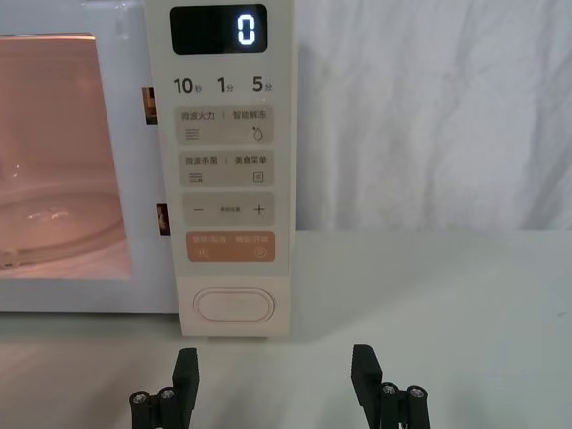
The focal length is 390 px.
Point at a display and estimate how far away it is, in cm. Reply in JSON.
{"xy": [216, 29], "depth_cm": 20.8}
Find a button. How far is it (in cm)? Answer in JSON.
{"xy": [219, 305], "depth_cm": 27.7}
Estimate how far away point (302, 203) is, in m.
0.58
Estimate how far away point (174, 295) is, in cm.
30.3
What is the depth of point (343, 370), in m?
0.28
